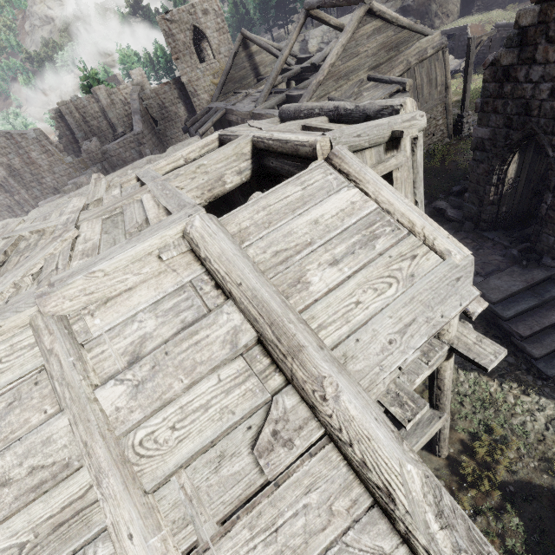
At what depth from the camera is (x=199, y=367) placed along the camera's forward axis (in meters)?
2.98

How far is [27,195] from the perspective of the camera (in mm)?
28844

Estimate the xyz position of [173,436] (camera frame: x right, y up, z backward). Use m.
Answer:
(-1.03, -1.57, -2.75)

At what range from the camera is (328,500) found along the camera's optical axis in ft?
8.28

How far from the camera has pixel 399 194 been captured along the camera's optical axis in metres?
3.97

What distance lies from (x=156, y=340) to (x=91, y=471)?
1299 millimetres

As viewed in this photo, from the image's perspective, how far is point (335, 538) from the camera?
241 cm

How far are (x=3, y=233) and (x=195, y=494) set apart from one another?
6.92 metres

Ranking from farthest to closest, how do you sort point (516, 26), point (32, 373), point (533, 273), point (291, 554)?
point (533, 273) > point (516, 26) > point (32, 373) > point (291, 554)

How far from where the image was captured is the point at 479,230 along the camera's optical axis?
11.2m

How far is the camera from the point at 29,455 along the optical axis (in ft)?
8.89

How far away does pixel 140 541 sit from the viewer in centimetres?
237

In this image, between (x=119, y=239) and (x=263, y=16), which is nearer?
(x=119, y=239)

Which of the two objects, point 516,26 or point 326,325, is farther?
point 516,26

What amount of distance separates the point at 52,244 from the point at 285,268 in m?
3.70

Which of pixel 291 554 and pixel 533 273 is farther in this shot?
pixel 533 273

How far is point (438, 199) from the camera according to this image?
14172 millimetres

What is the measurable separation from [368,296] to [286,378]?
1.41 m

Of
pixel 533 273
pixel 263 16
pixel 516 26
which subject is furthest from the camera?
pixel 263 16

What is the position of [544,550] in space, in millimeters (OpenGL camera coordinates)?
(5935, -6070, -6176)

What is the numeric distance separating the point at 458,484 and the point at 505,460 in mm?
1364

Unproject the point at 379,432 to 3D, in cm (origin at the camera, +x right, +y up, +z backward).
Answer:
(91, -138, -247)

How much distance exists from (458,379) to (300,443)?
8.57 m
